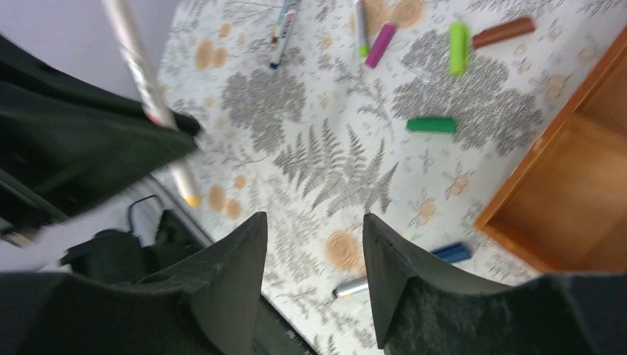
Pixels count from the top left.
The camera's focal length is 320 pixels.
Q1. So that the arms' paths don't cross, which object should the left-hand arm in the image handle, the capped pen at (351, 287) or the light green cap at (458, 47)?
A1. The capped pen

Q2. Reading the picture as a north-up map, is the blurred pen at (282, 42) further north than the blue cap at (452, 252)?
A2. Yes

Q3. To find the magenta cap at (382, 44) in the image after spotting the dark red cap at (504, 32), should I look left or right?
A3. Left

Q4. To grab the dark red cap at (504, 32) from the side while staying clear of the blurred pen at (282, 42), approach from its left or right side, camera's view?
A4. Right

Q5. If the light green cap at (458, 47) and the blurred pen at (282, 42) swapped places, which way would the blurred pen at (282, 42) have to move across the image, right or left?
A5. Right

